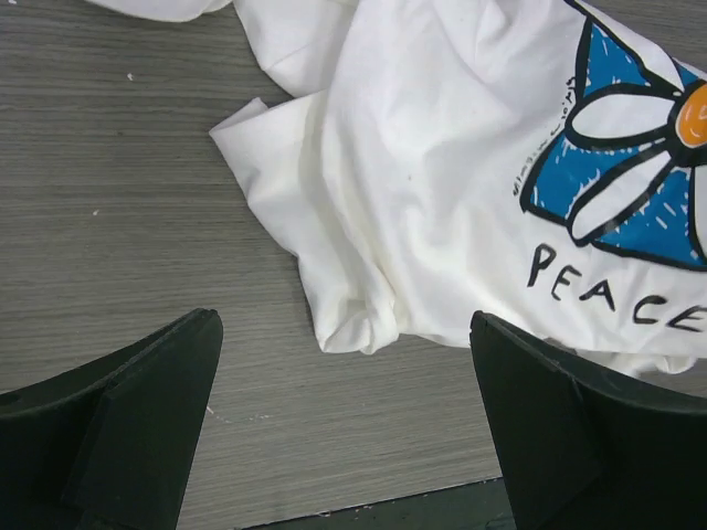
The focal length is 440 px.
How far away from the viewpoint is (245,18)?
0.23 metres

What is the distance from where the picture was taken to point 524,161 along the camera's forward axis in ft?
0.83

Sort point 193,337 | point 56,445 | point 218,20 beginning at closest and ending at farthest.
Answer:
1. point 56,445
2. point 193,337
3. point 218,20

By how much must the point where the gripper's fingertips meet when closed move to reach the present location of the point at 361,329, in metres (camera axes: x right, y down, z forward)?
(0.008, 0.018, 0.103)

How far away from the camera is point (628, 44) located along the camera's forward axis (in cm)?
25.3

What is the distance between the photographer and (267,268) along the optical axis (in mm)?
261

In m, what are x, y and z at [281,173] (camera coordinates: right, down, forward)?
(-0.040, -0.051, 0.236)

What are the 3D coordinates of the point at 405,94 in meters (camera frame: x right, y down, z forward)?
(0.027, -0.092, 0.229)

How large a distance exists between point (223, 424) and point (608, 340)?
0.27 meters

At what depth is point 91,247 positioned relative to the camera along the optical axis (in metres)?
0.23

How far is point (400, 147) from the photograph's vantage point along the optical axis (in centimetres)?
23.2

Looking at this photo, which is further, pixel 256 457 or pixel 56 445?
pixel 256 457

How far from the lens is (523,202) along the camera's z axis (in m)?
0.26

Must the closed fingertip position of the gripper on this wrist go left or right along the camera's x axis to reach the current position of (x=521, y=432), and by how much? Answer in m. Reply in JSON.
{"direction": "right", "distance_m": 0.045}

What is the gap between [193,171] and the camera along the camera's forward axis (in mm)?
238

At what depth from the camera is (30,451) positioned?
0.06 m

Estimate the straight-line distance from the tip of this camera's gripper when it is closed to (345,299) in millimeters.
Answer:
107

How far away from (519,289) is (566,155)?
86mm

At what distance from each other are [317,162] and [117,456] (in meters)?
0.18

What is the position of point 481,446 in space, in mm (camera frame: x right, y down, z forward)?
(99, 140, 337)

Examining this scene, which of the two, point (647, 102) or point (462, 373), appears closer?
point (647, 102)

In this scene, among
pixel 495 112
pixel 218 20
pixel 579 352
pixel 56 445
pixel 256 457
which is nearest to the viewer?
pixel 56 445

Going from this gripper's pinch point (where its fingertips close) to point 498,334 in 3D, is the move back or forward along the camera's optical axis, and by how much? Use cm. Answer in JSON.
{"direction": "back", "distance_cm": 2.6}

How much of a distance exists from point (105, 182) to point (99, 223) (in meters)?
0.02

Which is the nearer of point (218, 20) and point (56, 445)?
point (56, 445)

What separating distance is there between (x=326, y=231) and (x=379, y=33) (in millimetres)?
106

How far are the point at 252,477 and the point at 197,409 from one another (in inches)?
7.46
